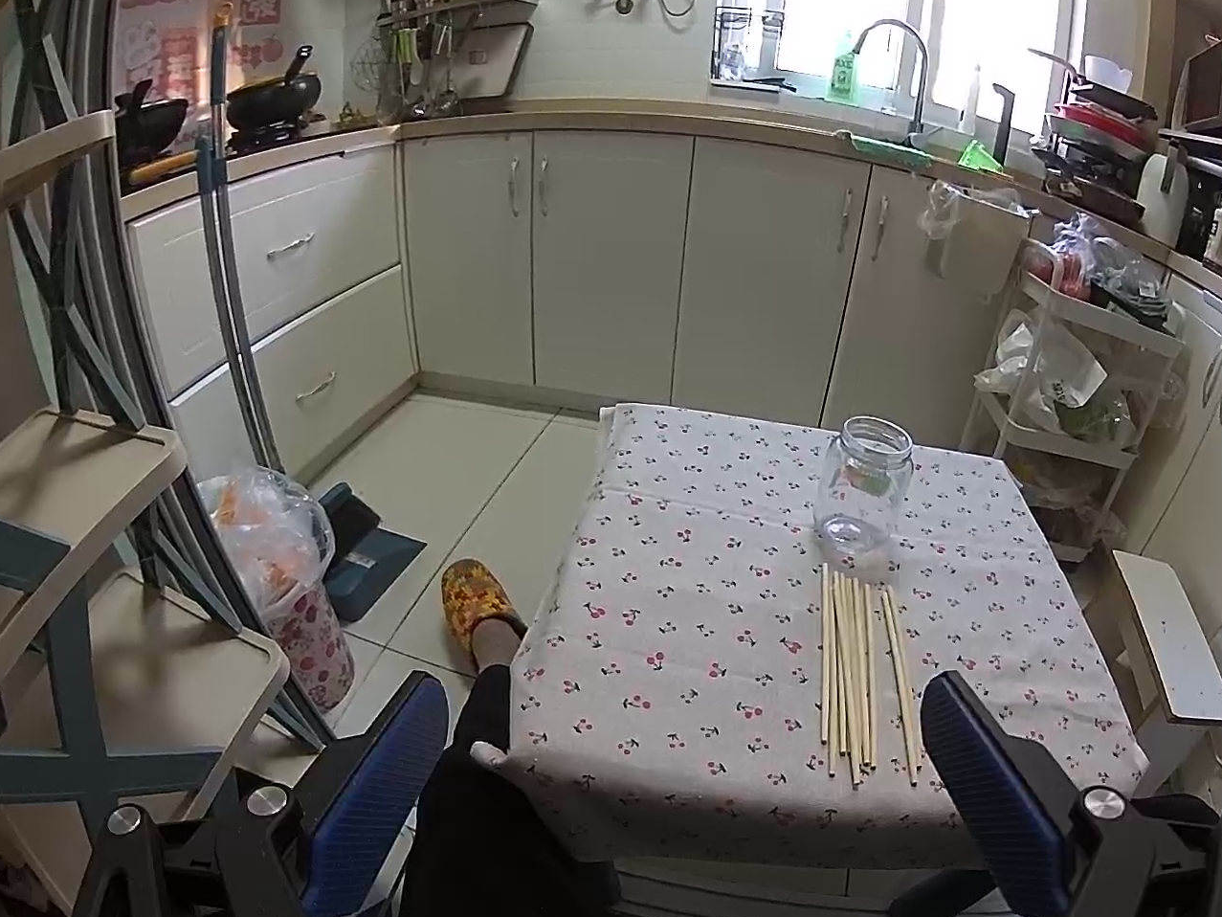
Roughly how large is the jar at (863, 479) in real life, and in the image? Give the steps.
Physical size ≈ 12.8 cm
Opposite edges: (842, 548), (882, 420)
Size in the image = √((882 − 842)² + (548 − 420)²) = 134 px
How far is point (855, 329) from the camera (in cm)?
124.2
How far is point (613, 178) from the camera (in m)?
1.145
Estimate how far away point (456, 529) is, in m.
1.171
